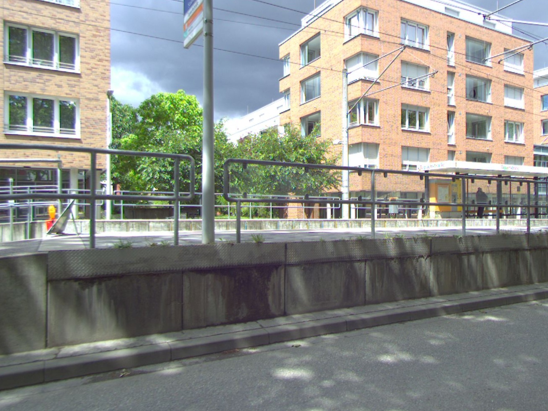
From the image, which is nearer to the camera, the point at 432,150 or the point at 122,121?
the point at 432,150

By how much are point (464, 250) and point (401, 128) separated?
2261cm

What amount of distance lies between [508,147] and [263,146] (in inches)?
876

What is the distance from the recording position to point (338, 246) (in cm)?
520

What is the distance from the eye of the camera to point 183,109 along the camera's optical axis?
33391 mm

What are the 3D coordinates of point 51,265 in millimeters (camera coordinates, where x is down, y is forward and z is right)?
(509, 3735, -1951)

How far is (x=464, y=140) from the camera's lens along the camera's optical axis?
99.5 feet

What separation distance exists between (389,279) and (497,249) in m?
2.40

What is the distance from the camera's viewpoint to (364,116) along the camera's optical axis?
26.4 metres

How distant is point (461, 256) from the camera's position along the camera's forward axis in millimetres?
6265

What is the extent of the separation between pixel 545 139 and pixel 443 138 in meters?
17.6

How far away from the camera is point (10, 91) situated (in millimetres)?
17642

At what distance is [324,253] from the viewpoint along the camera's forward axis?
5.08 m

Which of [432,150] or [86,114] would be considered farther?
[432,150]

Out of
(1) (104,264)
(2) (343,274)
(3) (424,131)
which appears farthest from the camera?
(3) (424,131)

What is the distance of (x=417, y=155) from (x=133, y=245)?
2705 centimetres

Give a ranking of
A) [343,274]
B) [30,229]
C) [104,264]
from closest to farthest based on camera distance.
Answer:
1. [104,264]
2. [343,274]
3. [30,229]

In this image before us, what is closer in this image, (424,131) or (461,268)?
(461,268)

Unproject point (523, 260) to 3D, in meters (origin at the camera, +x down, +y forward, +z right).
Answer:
(0.92, 7.07, 4.37)

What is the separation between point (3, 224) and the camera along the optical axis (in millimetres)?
11216

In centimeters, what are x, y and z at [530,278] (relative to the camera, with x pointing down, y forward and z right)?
(123, 708, 451)

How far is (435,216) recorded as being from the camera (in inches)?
693

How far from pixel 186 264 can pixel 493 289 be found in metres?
4.87
